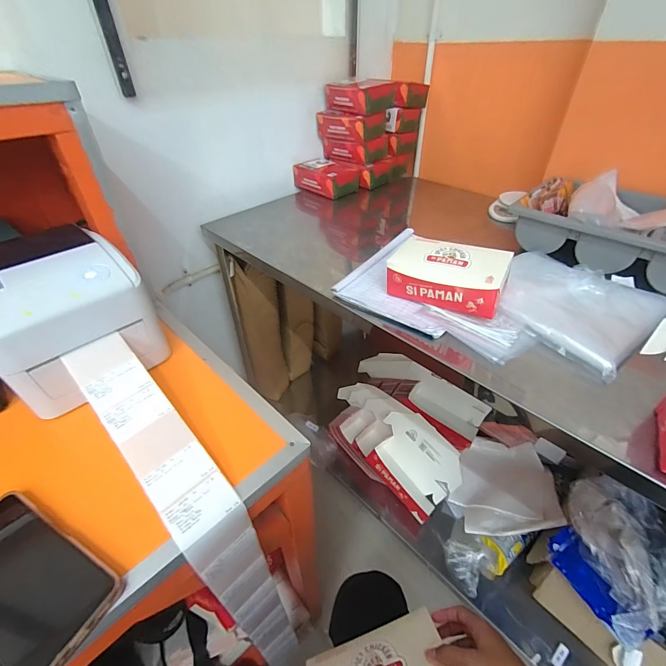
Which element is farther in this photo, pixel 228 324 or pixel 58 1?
pixel 228 324

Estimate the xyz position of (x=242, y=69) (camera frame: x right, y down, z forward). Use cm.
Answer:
(-22.4, -65.5, 86.0)

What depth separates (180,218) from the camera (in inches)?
35.43

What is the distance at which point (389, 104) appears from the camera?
3.141ft

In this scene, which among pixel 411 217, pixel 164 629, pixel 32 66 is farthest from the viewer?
pixel 411 217

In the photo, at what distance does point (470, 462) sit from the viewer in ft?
3.91

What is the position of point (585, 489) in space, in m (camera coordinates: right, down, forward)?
(0.623, 0.385, 0.854)

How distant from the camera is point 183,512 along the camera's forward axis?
0.33 metres

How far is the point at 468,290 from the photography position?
520 mm

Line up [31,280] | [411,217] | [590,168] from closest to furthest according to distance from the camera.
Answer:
[31,280] → [590,168] → [411,217]

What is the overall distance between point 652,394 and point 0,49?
1109 mm

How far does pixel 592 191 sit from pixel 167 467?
0.91 metres

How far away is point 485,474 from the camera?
1169mm

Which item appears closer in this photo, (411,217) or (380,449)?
(380,449)

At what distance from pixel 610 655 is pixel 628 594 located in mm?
145

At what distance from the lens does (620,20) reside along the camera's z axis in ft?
2.33

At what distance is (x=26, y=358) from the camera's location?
0.37 m

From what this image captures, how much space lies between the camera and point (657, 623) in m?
0.67

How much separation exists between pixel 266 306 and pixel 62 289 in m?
0.68

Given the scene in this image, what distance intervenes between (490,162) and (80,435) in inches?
48.40

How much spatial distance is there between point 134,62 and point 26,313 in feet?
2.01

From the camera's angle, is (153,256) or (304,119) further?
(304,119)

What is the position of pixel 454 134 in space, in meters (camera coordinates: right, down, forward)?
(0.393, -0.642, 1.120)
